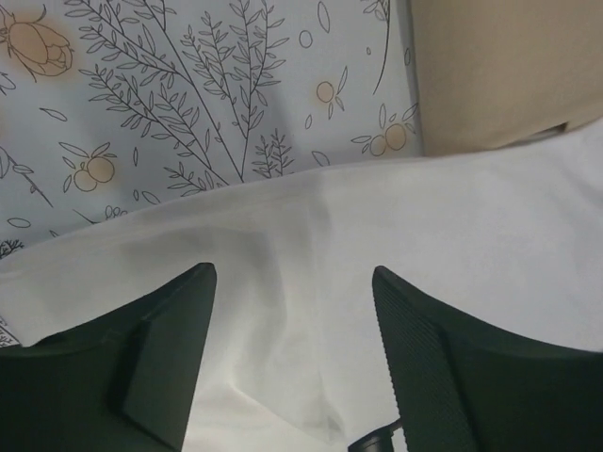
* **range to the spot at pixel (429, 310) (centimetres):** 9.5
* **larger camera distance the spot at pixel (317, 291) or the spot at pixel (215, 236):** spot at pixel (317, 291)
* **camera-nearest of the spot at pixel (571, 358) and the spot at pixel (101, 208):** spot at pixel (571, 358)
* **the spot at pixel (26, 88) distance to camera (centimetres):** 12.8
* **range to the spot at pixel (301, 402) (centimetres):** 22.0
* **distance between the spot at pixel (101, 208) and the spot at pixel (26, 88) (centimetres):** 4.8
